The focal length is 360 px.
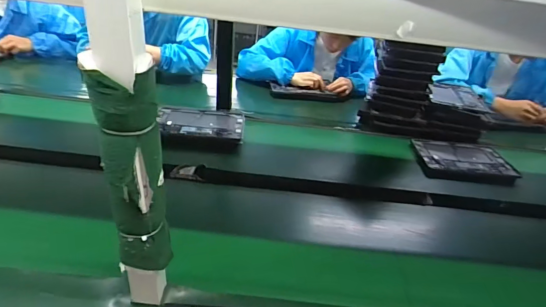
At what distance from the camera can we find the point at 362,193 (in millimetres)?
910

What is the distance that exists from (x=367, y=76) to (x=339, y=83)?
0.549ft

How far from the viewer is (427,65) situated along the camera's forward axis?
3.625ft

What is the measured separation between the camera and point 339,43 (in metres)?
1.37

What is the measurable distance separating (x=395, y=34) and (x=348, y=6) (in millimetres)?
54

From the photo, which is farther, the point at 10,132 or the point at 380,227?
the point at 10,132

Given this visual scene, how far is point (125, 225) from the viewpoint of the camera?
17.49 inches

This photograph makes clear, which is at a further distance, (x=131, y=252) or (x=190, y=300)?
(x=190, y=300)

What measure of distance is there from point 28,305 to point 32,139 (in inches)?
33.04

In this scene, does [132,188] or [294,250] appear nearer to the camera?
[132,188]

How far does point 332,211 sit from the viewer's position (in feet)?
3.31

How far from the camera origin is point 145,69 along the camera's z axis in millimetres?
352

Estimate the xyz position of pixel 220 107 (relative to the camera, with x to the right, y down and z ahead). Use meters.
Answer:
(-0.166, -0.145, 1.129)

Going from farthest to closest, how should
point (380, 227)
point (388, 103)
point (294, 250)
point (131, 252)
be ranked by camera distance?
1. point (388, 103)
2. point (380, 227)
3. point (294, 250)
4. point (131, 252)

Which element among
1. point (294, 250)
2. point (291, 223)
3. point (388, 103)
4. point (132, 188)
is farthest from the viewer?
point (388, 103)

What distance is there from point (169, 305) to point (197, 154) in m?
0.65

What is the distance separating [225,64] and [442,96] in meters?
0.79

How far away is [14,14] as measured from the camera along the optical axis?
4.903 ft

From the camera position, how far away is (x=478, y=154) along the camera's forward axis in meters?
1.09

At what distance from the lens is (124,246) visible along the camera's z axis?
46.4cm

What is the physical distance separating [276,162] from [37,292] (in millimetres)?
1152

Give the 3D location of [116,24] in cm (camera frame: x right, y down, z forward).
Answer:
(-14.1, -11.6, 32.2)

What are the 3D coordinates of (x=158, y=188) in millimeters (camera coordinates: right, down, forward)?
(-138, 43, 433)
